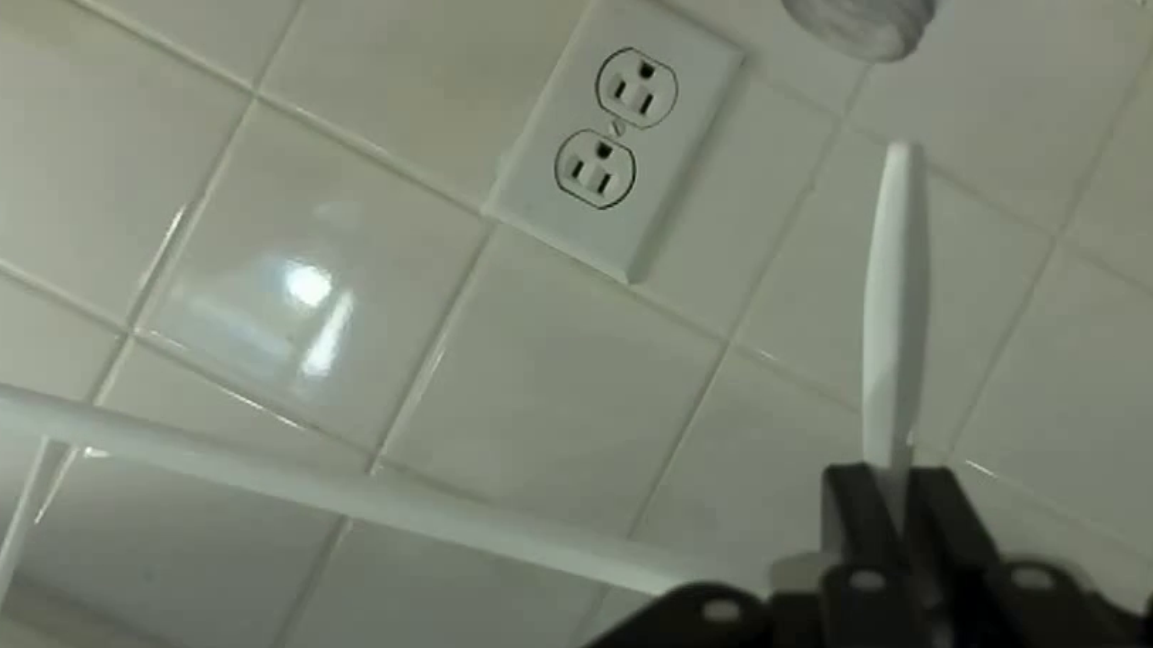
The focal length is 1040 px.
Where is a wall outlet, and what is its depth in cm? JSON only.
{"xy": [614, 125], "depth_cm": 44.0}
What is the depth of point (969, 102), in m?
0.460
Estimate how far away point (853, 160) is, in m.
0.455
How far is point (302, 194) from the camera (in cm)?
43.1
